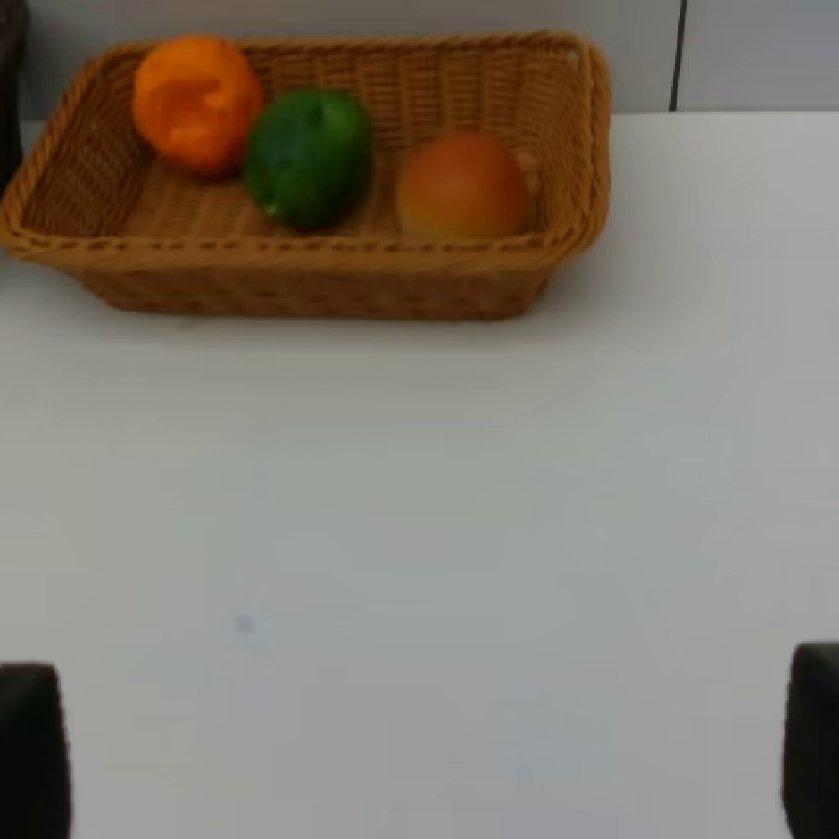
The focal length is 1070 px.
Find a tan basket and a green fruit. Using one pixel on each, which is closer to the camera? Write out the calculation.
Tan basket: at (200, 259), depth ≈ 49.1 cm
Green fruit: at (307, 165), depth ≈ 54.6 cm
Comparison: 49.1 < 54.6
Closer to the camera: tan basket
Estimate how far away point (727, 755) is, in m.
0.379
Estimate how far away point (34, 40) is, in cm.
64.6
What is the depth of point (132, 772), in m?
0.401
